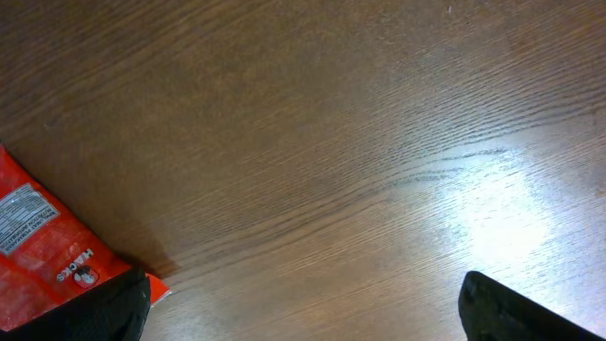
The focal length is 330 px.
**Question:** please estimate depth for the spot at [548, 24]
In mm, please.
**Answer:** 218 mm

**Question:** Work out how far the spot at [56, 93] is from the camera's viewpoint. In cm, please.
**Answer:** 22.6 cm

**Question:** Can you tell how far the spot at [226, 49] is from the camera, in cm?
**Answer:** 21.8 cm

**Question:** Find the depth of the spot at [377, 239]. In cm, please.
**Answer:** 27.6 cm

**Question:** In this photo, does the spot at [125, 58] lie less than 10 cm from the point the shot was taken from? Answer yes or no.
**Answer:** No

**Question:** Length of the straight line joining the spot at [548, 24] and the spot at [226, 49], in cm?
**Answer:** 22.0 cm

